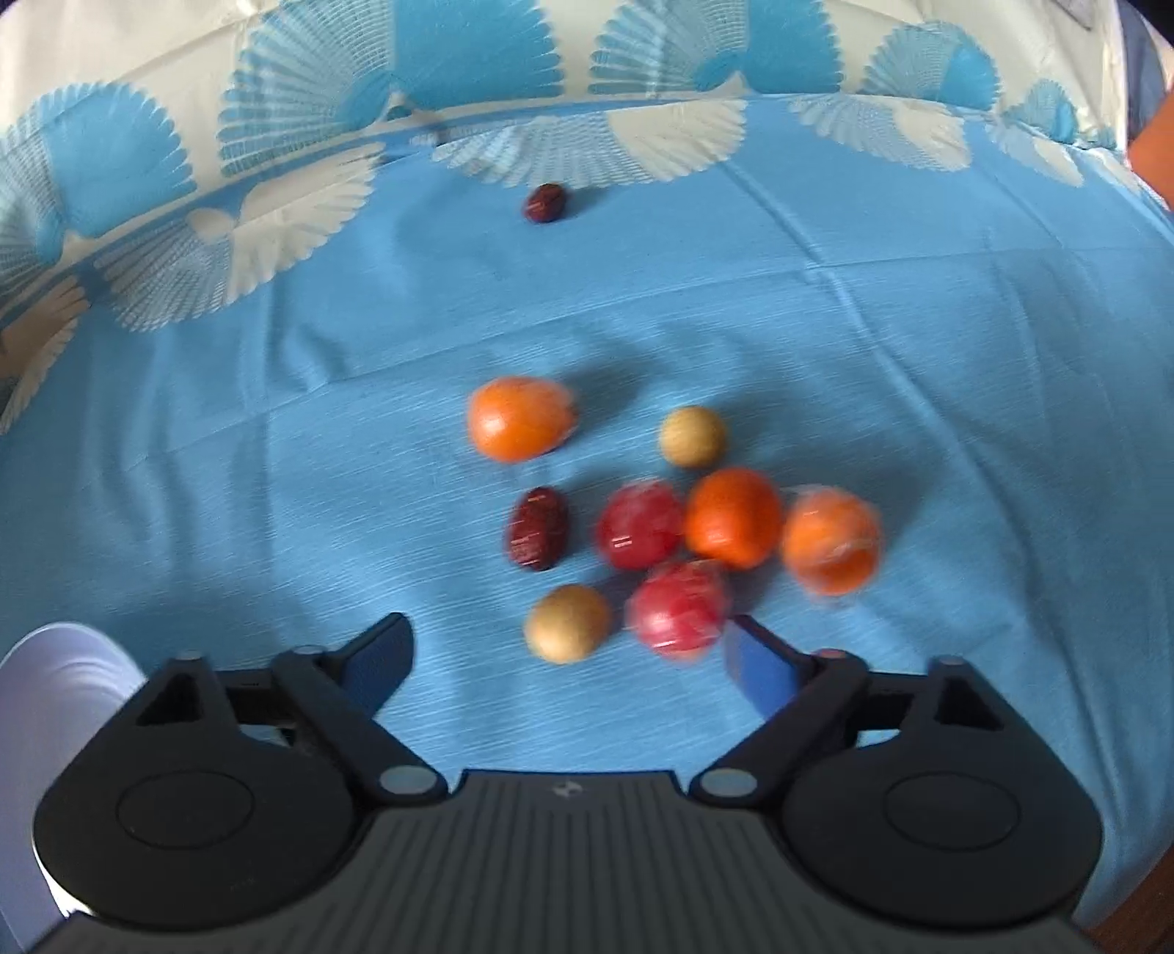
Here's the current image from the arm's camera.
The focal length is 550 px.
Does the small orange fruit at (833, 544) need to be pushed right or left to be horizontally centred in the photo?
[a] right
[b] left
b
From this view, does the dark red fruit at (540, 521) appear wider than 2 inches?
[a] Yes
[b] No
b
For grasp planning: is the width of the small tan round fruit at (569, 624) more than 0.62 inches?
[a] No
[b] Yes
b
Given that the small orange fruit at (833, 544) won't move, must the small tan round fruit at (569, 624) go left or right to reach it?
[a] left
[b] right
b
